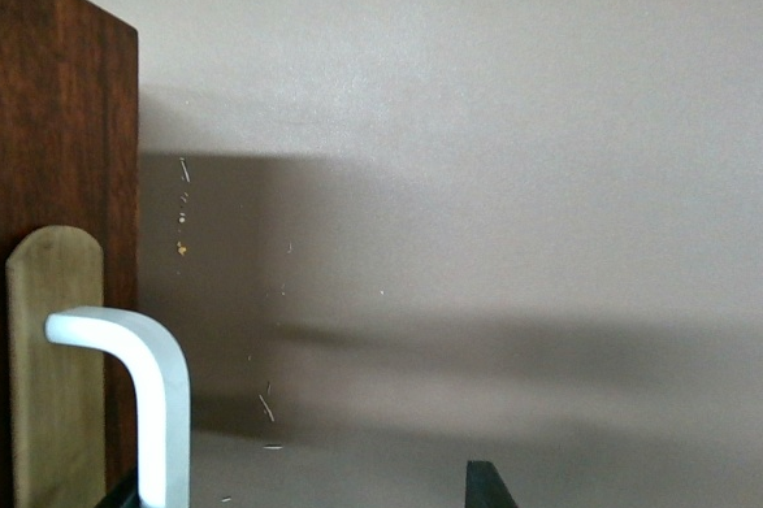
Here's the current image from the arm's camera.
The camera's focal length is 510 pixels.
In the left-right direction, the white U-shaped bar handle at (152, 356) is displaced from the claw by 3.7 cm left.
